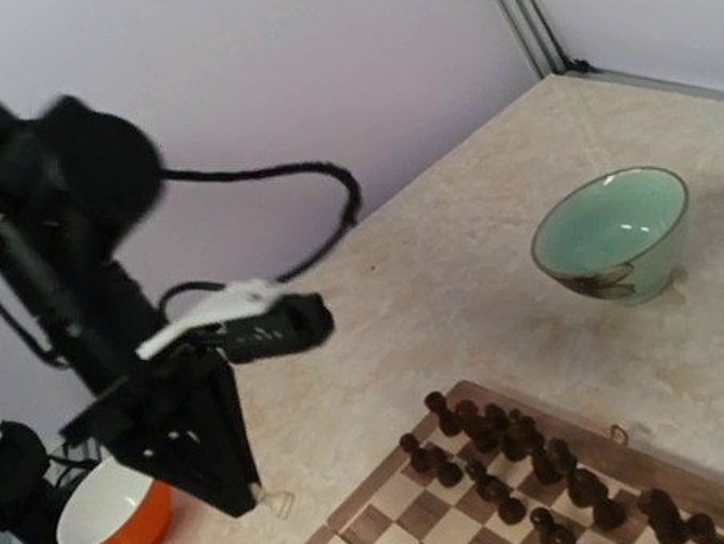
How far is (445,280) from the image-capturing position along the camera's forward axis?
756mm

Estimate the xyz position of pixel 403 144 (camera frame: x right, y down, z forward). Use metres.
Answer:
(0.052, -0.159, 1.017)

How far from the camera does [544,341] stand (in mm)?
606

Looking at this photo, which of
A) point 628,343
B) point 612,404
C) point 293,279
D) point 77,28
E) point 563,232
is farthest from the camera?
point 293,279

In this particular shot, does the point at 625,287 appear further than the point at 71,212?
Yes

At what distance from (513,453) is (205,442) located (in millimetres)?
190

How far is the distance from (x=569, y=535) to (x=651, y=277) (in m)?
0.21

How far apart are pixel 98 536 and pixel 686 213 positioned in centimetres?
55.7

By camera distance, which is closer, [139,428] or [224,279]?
[139,428]

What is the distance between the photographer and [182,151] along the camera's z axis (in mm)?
916

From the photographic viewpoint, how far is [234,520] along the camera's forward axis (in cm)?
65.0

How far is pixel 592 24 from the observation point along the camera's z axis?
2.986 ft

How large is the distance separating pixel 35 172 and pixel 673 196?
421 millimetres

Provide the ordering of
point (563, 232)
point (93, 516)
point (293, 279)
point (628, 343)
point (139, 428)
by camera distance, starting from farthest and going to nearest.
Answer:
point (293, 279) → point (93, 516) → point (563, 232) → point (628, 343) → point (139, 428)

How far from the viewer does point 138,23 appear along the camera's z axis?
858 millimetres

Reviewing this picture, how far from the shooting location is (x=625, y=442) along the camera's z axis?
46.4cm

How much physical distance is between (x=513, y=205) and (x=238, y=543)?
0.41 metres

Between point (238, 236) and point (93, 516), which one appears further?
point (238, 236)

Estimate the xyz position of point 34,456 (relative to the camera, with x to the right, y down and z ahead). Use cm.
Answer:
(-30.0, 16.6, 70.6)

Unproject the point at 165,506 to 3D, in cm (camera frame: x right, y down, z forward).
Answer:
(-16.9, 19.9, 67.3)

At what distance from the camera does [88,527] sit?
699mm

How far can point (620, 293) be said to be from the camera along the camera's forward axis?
0.55 meters

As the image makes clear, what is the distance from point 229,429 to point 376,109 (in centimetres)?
62.7
